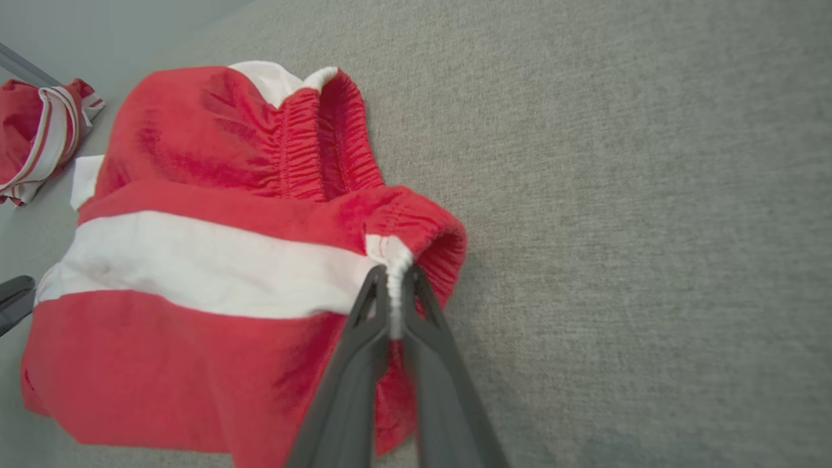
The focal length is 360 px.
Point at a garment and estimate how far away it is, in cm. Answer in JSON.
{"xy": [243, 217], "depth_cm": 12.6}
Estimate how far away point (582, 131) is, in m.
0.13
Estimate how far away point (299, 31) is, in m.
0.25
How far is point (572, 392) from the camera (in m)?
0.10
